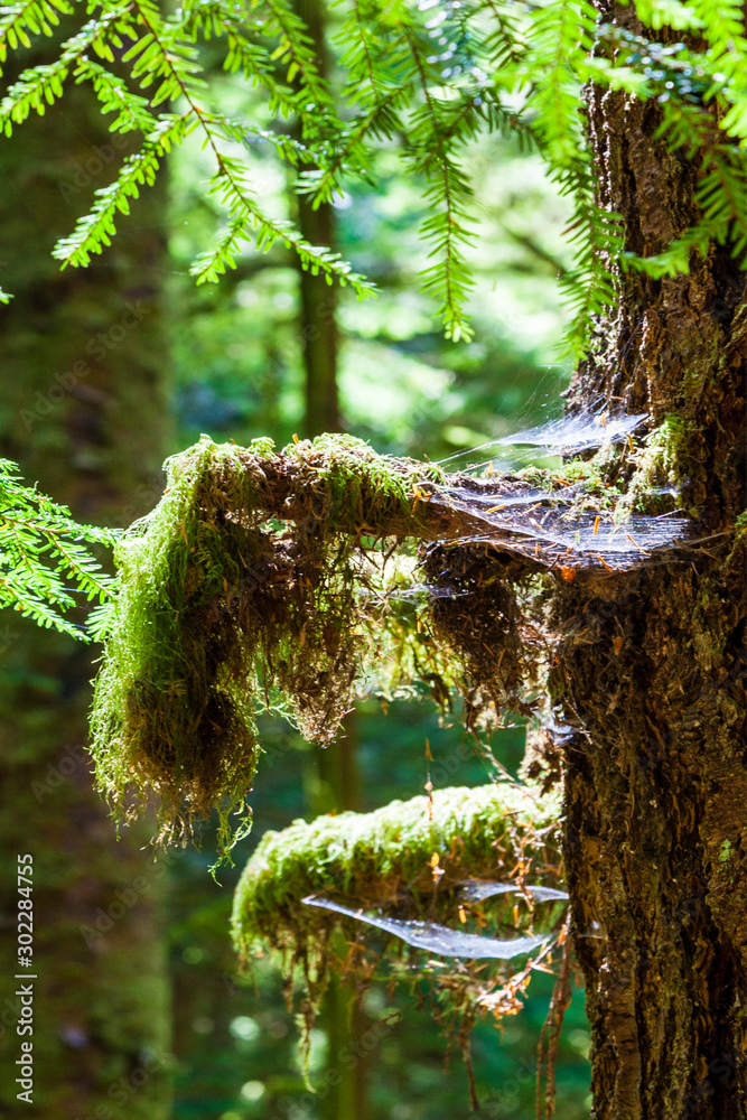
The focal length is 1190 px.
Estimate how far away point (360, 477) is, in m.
0.88
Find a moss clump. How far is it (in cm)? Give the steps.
Position in the image: (240, 615)
Opposite edges: (125, 806), (347, 437)
Span in the image = √((347 − 125)² + (806 − 437)²) = 431 px
True span ≈ 32.0 cm
Distance = focal length × true span ÷ span in the image = 1190 × 32.0 ÷ 431 = 88.4 cm
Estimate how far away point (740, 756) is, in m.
0.89
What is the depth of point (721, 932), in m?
0.89
